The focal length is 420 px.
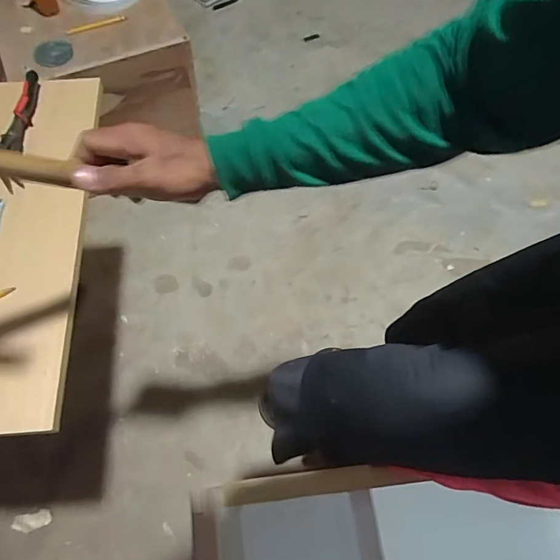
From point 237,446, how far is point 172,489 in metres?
0.193

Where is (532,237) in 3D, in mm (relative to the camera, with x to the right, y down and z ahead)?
(840, -140, 1467)

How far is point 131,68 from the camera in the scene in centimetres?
112.4

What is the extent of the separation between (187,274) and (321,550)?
31.83 inches

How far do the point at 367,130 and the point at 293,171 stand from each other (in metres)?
0.073

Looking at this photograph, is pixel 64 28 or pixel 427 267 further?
pixel 427 267

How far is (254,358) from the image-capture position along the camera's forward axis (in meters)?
1.212

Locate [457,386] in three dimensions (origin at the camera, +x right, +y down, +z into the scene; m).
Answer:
(0.158, 0.096, 0.385)

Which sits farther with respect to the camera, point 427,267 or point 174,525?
point 427,267

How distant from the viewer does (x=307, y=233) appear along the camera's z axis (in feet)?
4.619

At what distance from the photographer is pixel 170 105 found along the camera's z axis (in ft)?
4.134

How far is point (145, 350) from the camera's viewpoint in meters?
1.181

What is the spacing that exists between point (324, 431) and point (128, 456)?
84.1cm

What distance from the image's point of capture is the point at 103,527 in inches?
39.34

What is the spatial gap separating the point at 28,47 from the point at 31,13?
4.78 inches

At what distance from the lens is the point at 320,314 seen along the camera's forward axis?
1294 mm

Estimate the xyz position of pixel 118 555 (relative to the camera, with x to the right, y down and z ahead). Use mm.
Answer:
(-395, 673, 981)

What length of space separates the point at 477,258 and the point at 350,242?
1.394 ft

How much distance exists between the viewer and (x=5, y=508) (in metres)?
0.971

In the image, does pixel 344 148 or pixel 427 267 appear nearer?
pixel 344 148

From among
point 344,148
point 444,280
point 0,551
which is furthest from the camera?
point 444,280

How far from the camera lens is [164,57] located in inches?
44.95

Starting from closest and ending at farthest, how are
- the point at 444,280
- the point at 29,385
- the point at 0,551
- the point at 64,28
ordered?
1. the point at 29,385
2. the point at 0,551
3. the point at 64,28
4. the point at 444,280
